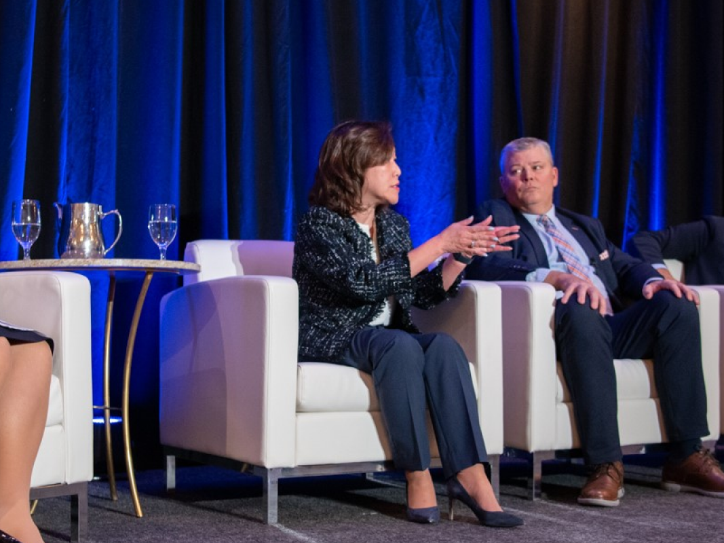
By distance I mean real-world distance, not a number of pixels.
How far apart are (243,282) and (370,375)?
1.24 ft

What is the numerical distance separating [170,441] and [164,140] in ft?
3.22

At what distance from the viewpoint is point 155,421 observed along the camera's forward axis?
3678 millimetres

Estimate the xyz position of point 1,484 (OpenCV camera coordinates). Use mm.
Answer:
(-670, 395, 2152)

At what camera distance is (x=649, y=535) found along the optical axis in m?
2.61

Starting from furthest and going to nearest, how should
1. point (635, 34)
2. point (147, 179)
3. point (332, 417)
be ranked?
point (635, 34) > point (147, 179) > point (332, 417)

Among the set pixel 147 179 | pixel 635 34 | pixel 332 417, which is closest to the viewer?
pixel 332 417

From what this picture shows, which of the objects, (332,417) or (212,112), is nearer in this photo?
(332,417)

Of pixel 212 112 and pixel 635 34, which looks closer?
pixel 212 112

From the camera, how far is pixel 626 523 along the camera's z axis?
9.09 feet

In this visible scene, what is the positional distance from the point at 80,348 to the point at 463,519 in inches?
39.7

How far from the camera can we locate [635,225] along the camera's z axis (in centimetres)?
456

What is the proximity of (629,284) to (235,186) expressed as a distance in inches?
49.7

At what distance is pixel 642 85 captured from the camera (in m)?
4.64

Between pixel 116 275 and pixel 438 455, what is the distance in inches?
46.4

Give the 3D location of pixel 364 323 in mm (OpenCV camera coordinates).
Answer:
(6, 130, 2946)

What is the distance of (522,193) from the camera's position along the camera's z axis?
3.64m

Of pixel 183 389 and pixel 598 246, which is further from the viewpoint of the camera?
pixel 598 246

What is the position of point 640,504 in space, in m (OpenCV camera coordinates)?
(0.72, 0.61, 3.08)

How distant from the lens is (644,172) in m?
4.63

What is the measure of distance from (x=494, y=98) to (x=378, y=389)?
183 cm

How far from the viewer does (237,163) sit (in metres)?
3.74

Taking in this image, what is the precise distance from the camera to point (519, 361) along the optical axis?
314cm
